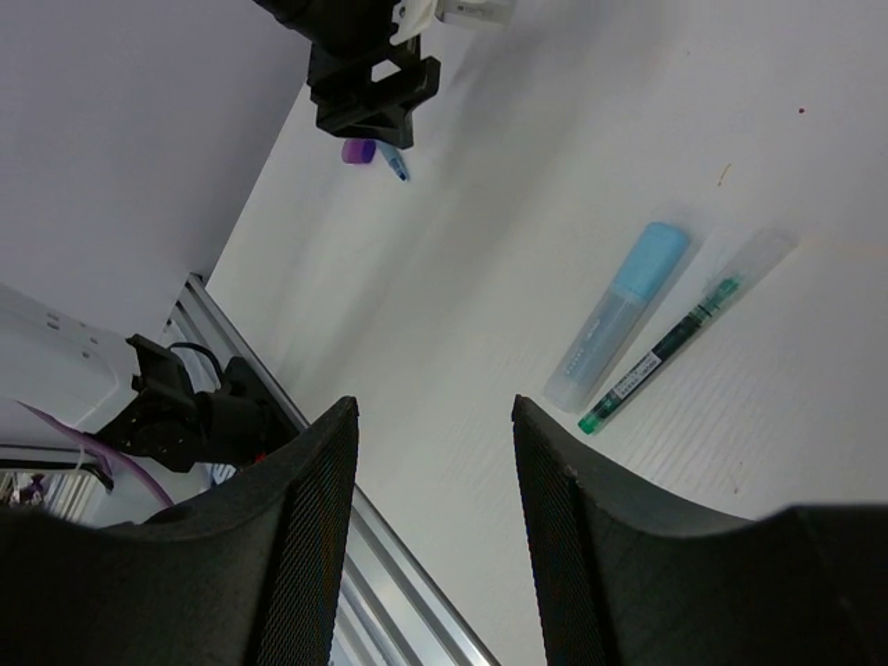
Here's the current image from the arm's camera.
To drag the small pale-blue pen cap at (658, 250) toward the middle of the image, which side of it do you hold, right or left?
Left.
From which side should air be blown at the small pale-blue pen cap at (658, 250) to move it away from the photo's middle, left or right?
Left.
